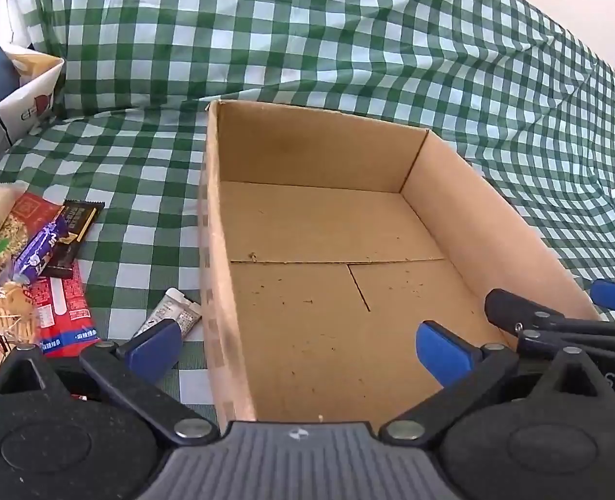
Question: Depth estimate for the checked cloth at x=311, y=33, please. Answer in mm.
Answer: 521

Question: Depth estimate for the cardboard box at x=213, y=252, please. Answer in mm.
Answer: 192

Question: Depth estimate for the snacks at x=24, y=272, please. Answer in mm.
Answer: 234

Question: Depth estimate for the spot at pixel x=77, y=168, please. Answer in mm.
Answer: 395

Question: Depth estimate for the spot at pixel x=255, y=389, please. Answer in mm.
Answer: 248

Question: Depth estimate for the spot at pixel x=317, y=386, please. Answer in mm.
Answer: 262

